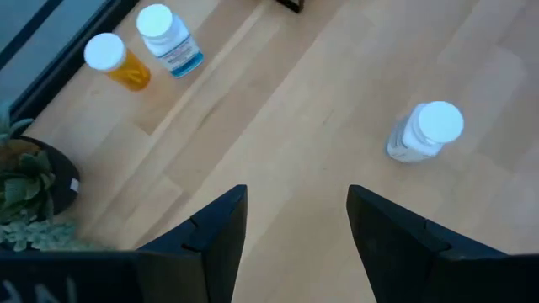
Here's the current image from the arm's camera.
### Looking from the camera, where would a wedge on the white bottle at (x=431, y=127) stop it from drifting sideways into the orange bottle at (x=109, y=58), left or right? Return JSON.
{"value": "left"}

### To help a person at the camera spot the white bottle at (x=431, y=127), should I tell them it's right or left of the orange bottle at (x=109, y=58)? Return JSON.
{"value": "right"}

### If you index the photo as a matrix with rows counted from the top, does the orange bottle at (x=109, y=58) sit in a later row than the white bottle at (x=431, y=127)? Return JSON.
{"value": "no"}

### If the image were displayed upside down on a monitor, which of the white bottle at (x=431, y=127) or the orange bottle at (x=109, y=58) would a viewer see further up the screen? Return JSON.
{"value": "the white bottle"}

